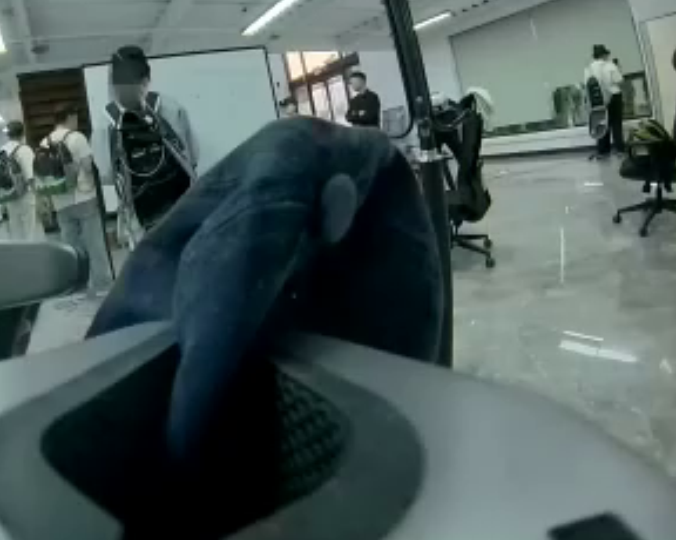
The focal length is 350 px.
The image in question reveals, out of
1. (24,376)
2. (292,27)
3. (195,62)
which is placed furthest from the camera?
(292,27)

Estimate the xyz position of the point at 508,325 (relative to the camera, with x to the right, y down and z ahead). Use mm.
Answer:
(882, 310, 1981)

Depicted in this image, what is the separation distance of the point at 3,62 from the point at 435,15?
20.609ft

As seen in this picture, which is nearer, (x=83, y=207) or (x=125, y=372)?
(x=125, y=372)

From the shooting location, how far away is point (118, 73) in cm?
113.8

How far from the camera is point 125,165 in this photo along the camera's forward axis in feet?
3.674

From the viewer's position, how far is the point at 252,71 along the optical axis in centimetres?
196.7

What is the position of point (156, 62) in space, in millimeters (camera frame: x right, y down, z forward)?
(-1023, -1202, 1640)

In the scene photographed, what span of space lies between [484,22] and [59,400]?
662.6 centimetres

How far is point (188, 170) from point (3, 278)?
1293mm

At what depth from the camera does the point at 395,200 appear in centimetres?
13.0

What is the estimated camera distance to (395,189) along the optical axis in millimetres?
129

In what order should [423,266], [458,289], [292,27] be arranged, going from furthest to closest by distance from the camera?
1. [292,27]
2. [458,289]
3. [423,266]

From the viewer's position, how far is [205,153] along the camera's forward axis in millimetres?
1949

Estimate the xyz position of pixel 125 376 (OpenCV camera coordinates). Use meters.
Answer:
(-0.045, 0.027, 0.074)

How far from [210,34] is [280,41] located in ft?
3.268

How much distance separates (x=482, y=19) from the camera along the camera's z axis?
15.934 ft

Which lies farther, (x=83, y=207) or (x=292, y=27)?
(x=292, y=27)

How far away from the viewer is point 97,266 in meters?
2.708

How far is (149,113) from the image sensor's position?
113.4 centimetres

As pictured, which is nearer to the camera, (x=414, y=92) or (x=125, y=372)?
(x=125, y=372)

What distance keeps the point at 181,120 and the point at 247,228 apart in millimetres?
1452

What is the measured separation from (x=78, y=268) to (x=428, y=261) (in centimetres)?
14.2
